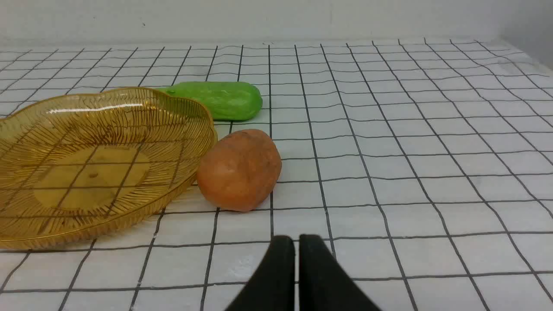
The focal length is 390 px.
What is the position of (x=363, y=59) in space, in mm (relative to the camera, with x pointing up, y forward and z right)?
(173, 658, 132)

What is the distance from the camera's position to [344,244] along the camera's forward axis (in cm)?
31.3

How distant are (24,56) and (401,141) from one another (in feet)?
2.15

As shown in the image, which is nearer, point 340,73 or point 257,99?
point 257,99

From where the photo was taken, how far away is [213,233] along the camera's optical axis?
325 millimetres

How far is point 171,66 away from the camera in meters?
0.64

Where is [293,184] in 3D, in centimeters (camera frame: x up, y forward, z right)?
(-2.1, 37.8, 0.8)

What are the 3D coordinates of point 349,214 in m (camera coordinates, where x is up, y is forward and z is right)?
(-0.045, 0.341, 0.056)

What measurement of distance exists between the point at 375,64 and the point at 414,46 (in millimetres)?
117

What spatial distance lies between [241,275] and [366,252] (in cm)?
9.8

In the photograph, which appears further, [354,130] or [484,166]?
[354,130]

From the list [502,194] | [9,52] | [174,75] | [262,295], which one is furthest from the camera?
[9,52]

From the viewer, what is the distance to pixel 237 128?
0.47 metres

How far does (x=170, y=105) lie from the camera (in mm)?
454

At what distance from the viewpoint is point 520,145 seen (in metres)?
0.43

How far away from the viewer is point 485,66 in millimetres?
622

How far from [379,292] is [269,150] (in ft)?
0.48

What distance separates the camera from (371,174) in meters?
0.39

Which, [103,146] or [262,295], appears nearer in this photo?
[262,295]

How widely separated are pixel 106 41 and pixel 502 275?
73.7 centimetres

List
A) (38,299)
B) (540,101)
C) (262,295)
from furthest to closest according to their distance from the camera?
(540,101) → (38,299) → (262,295)

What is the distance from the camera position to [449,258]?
29.9 centimetres

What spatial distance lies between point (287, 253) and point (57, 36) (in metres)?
0.81
